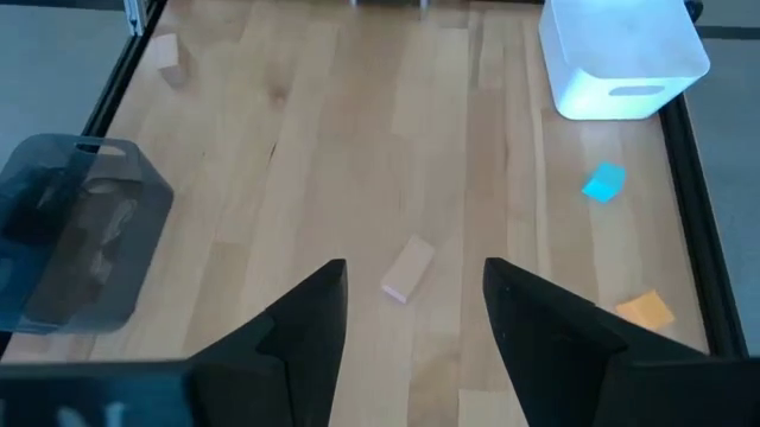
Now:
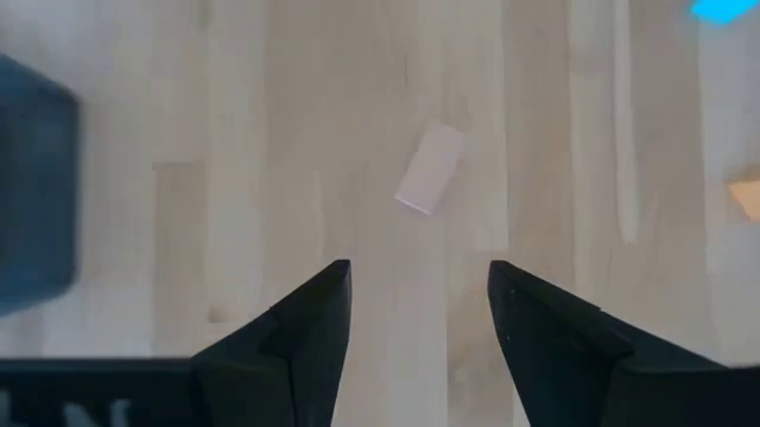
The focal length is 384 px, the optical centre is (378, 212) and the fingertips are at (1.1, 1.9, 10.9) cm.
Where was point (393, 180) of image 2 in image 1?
[381, 274]
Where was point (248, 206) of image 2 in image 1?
[274, 279]
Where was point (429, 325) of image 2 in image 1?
[395, 388]
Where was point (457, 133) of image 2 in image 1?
[430, 246]
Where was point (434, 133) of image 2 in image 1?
[413, 244]
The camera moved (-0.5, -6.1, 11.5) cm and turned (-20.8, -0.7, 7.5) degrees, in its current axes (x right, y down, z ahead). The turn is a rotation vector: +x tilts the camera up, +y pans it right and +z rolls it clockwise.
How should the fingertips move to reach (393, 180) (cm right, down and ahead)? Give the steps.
Same point in image 1: (381, 274)
Lens distortion: small
Corrected for the turn = (381, 274) rotated by (20.8, 0.7, -7.5) degrees = (385, 132)
Shift in y = 132 - 180 = -48 px
Pixels from centre = 132 - 212 = -80 px
Depth = (focal length * move down - pixels from centre * move ahead) / shift = (384 * (-6.1) - (-80) * 11.5) / (-48) = (-2342.4 - (-920)) / (-48) = -1422.4 / (-48) = 29.6 cm
Right of the camera = (x - centre x) * depth / focal length = (393 - 378) * 29.6 / 384 = 1.2 cm
Down from the camera = (y - centre y) * depth / focal length = (180 - 212) * 29.6 / 384 = -2.5 cm
From the fingertips = (right, down, depth) - fingertips = (1.2, -2.5, 29.6) - (1.1, 1.9, 10.9) = (0.1, -4.4, 18.7) cm
Is that point where the fingertips would close? no
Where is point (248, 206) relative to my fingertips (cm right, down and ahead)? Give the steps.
Same point in image 1: (274, 279)
Lens distortion: small
Corrected for the turn = (274, 279) rotated by (20.8, 0.7, -7.5) degrees = (280, 151)
Shift in y = 151 - 206 = -55 px
Pixels from centre = 151 - 212 = -61 px
Depth = (focal length * move down - pixels from centre * move ahead) / shift = (384 * (-6.1) - (-61) * 11.5) / (-55) = (-2342.4 - (-701.5)) / (-55) = -1640.9 / (-55) = 29.8 cm
Right of the camera = (x - centre x) * depth / focal length = (248 - 378) * 29.8 / 384 = -10.1 cm
Down from the camera = (y - centre y) * depth / focal length = (206 - 212) * 29.8 / 384 = -0.5 cm
From the fingertips = (right, down, depth) - fingertips = (-10.1, -0.5, 29.8) - (1.1, 1.9, 10.9) = (-11.2, -2.4, 18.9) cm
Is that point where the fingertips would close? no
